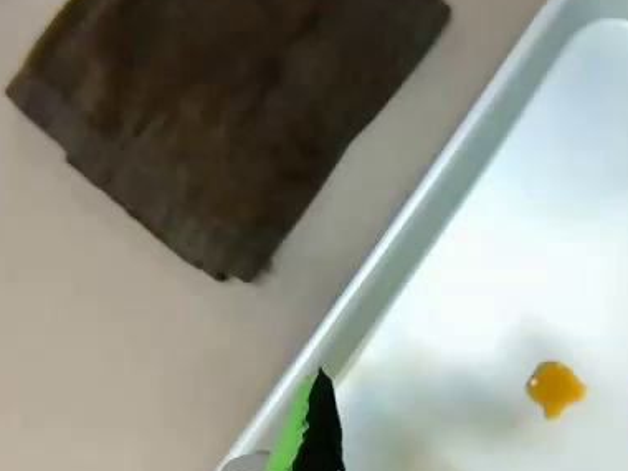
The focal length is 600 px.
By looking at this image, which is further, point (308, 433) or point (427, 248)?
point (427, 248)

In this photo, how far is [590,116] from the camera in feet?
0.789

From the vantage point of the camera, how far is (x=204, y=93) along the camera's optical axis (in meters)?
0.254

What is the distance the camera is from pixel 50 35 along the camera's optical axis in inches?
10.59

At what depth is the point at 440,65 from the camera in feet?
0.825

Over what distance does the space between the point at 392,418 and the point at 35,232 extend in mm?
183

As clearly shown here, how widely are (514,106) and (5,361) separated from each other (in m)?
0.261

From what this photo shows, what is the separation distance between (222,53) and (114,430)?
0.568 ft

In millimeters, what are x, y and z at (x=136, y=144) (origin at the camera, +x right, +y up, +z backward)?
(-78, 39, -253)

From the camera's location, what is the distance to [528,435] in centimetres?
22.9

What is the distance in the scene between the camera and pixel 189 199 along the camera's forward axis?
24.9cm

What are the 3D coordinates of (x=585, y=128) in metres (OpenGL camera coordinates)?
(0.117, 0.046, -0.240)

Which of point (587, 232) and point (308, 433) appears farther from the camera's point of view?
point (587, 232)

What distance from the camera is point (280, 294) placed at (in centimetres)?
24.9

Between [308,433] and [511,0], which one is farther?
[511,0]

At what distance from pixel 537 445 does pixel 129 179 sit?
0.206 m

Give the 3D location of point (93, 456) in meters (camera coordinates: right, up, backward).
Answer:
(-0.102, -0.101, -0.251)

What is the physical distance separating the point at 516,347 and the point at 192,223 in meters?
0.143

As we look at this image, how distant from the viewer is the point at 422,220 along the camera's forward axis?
22.9cm

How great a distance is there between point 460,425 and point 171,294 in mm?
133

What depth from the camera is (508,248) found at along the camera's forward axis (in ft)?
0.784
